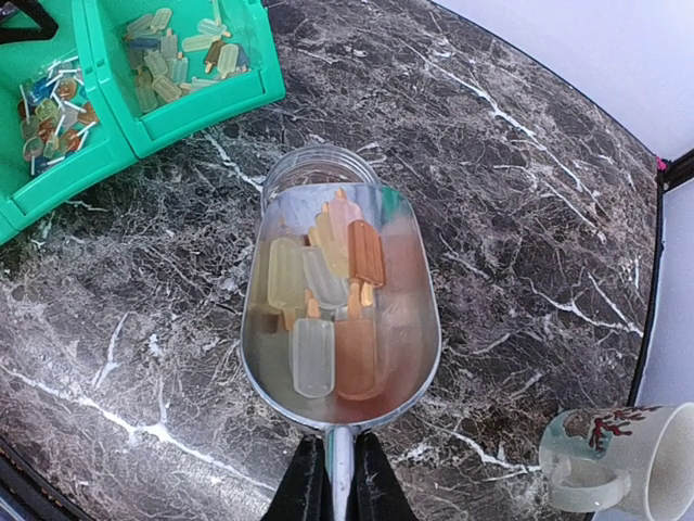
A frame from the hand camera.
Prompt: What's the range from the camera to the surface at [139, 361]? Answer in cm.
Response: Looks like 26.1 centimeters.

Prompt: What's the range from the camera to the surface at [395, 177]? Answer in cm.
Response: Looks like 33.4 centimeters.

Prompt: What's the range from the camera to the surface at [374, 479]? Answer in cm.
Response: Looks like 6.9 centimeters.

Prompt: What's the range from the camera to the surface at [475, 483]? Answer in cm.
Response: Looks like 26.8 centimeters.

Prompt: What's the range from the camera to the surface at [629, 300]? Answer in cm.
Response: Looks like 33.8 centimeters.

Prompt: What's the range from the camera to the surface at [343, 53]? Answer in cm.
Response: Looks like 36.9 centimeters.

